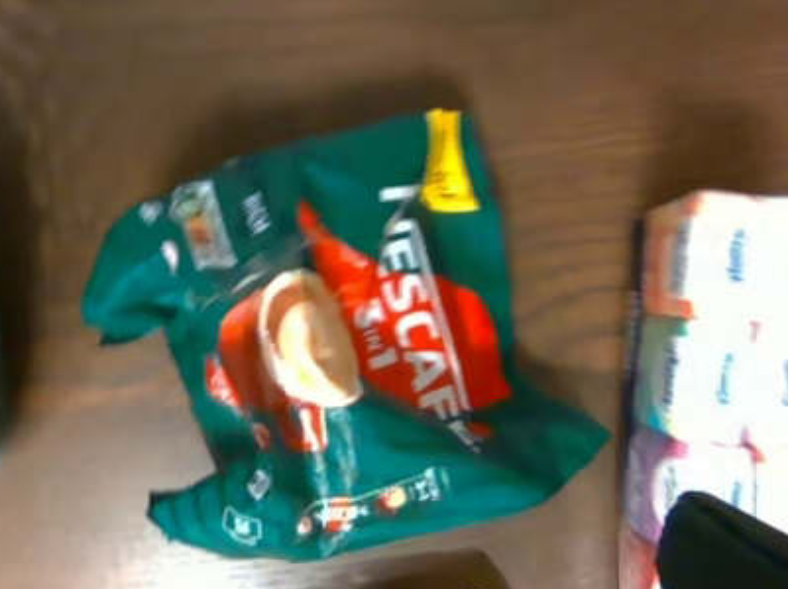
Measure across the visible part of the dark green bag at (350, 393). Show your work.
Actual size ≈ 17.7 cm
Endpoints: (270, 149), (399, 539)
Apparent size = √((399 − 270)² + (539 − 149)²) = 411 px
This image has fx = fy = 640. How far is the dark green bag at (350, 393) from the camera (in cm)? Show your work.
Distance from the camera = focal length × actual size ÷ apparent size = 640 × 17.7 ÷ 411 = 27.6 cm
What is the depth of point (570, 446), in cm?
29.9
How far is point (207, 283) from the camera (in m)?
0.26
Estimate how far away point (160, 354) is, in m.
0.37
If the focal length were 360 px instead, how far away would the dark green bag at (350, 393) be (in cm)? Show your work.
Distance from the camera = focal length × actual size ÷ apparent size = 360 × 17.7 ÷ 411 = 15.5 cm
